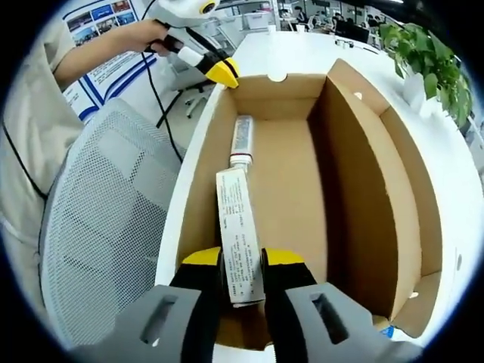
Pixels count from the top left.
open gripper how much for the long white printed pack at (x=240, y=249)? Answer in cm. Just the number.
2.6
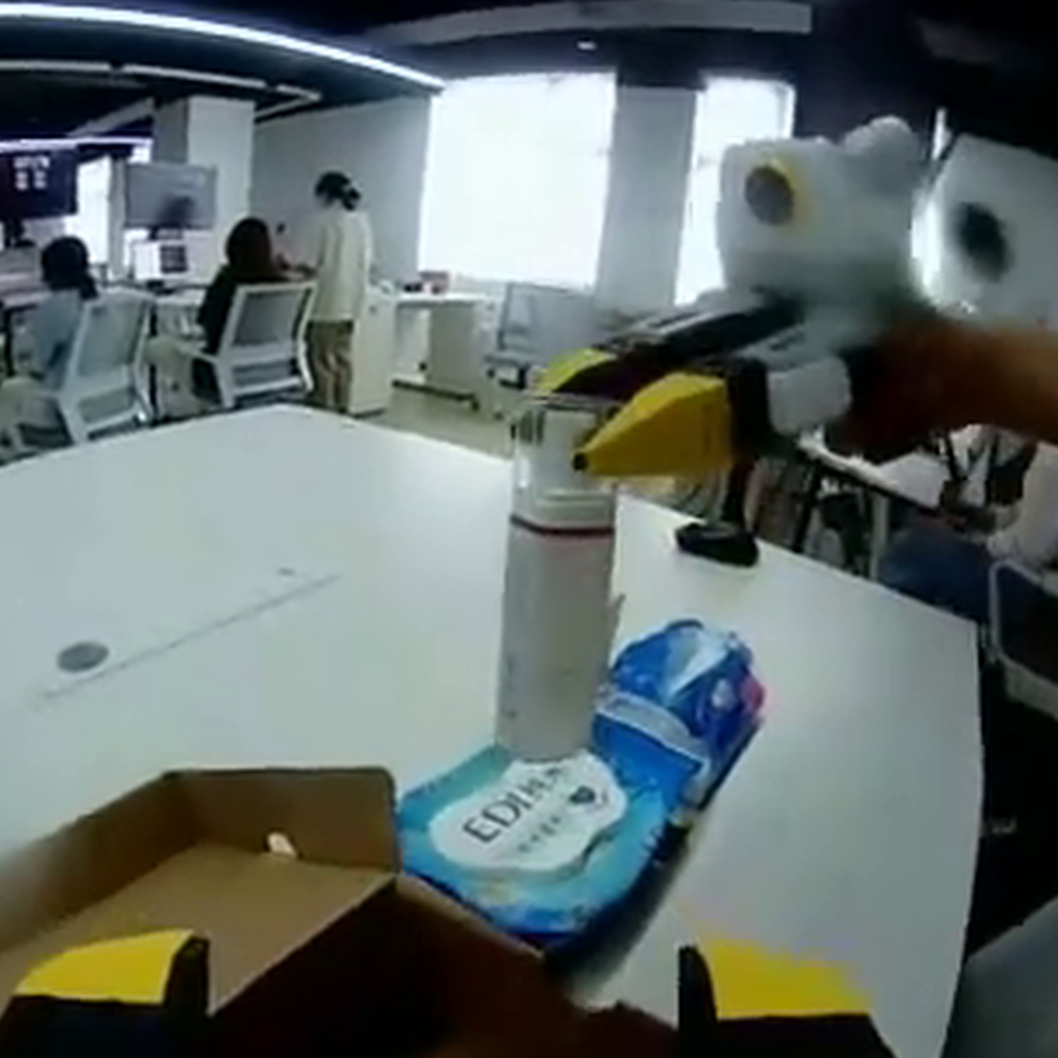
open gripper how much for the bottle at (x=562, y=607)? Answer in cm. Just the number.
3.3
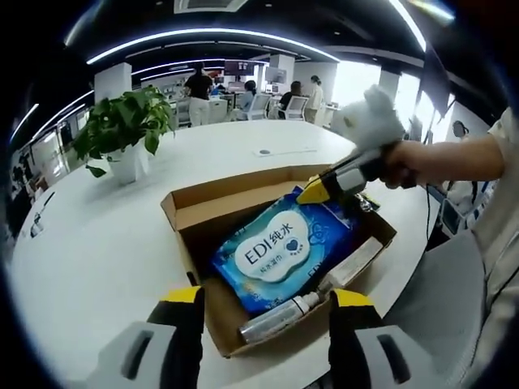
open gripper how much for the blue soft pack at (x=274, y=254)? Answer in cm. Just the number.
10.8
